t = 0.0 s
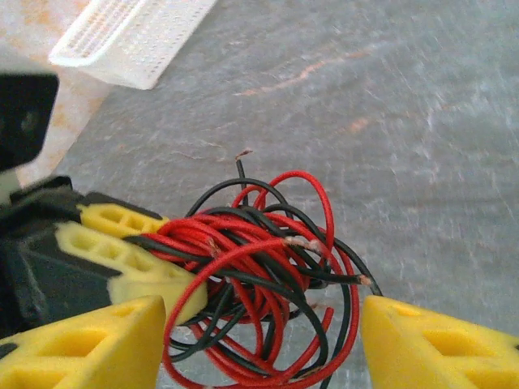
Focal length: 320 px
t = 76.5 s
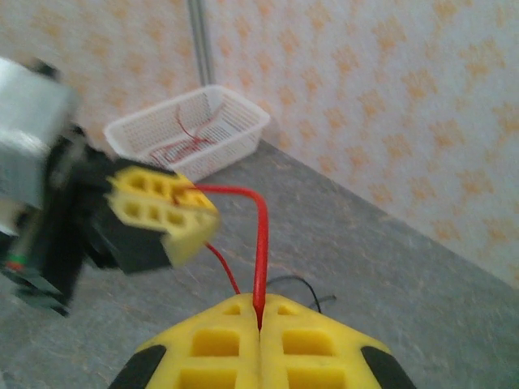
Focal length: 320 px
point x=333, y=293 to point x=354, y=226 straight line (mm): 164
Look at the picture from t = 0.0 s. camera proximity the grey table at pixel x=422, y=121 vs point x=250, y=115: grey table at pixel x=422, y=121
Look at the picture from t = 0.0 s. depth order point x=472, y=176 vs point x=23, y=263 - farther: point x=472, y=176
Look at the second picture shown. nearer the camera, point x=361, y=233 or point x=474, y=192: point x=474, y=192
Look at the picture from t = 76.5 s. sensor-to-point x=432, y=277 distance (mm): 576
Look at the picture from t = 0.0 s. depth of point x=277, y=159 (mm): 330
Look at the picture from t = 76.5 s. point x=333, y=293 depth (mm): 559
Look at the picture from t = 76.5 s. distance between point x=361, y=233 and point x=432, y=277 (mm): 151
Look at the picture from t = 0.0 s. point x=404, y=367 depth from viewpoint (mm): 68
